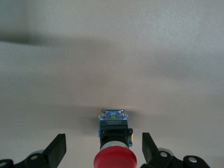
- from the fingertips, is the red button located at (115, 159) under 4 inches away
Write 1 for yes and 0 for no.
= 1
